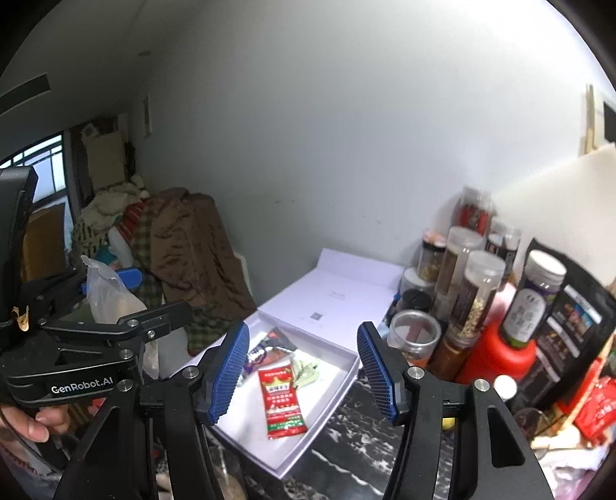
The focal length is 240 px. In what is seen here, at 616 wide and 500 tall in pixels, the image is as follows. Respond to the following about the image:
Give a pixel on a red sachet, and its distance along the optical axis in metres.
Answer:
(283, 402), 0.323 metres

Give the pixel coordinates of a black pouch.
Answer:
(574, 327)

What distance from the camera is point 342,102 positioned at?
0.46 m

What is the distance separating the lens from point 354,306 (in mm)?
464

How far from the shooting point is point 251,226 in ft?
2.88

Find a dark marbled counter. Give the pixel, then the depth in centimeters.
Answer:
[347, 462], 23.8 centimeters

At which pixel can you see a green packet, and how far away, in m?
[306,371], 0.370 m

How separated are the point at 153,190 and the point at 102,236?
0.62m

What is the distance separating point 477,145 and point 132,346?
53.4cm

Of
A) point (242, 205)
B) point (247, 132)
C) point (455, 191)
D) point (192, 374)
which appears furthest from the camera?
point (242, 205)

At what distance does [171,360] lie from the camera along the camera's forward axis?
0.69 metres

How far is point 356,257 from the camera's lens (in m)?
0.58

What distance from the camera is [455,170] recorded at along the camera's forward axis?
36.6 centimetres

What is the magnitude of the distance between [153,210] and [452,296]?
0.90 metres

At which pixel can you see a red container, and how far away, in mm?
(497, 354), 213 mm

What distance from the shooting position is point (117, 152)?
6.407ft

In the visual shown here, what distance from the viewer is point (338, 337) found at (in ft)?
1.27

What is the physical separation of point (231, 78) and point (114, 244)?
72.9 centimetres

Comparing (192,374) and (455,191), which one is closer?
(192,374)

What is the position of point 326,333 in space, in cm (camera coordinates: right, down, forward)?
(3.9, 12.3, 39.7)

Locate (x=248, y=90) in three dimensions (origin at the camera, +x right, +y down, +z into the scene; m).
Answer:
(-0.185, -0.574, 0.624)

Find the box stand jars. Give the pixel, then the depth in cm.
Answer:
[470,285], 26.2 cm

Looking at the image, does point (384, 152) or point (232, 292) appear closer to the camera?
point (384, 152)
